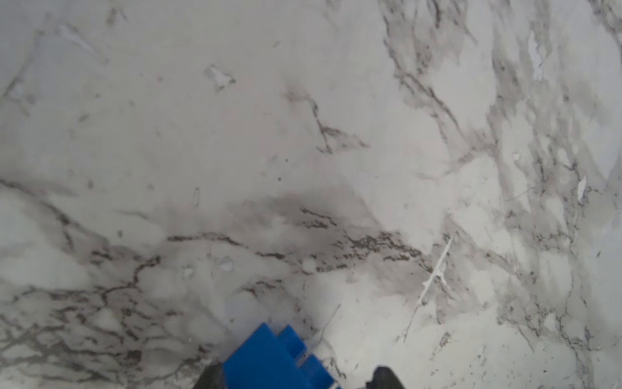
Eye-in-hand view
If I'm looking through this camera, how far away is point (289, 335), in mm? 115 mm
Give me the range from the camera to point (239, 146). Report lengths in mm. 103 mm
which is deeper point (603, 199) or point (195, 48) Point (603, 199)
